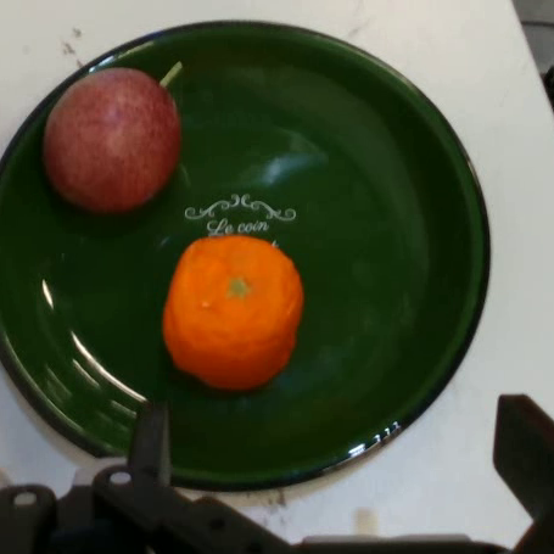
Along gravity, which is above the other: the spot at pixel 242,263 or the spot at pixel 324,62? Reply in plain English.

Of the spot at pixel 242,263 and the spot at pixel 324,62, the spot at pixel 242,263 is higher.

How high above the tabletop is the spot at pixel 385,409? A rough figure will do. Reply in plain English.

The spot at pixel 385,409 is 20 mm above the tabletop.

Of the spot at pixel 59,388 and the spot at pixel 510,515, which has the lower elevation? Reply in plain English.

Of the spot at pixel 59,388 and the spot at pixel 510,515, the spot at pixel 510,515 is lower.

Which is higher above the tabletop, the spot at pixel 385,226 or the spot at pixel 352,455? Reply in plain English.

Of the spot at pixel 385,226 and the spot at pixel 352,455, the spot at pixel 352,455 is higher.

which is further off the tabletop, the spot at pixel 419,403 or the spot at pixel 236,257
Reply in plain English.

The one that's higher is the spot at pixel 236,257.

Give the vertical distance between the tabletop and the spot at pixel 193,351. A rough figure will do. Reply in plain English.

Measured up from the tabletop, the spot at pixel 193,351 is at 37 mm.

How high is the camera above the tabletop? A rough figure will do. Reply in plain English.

The lens's height over the tabletop is 326 mm.

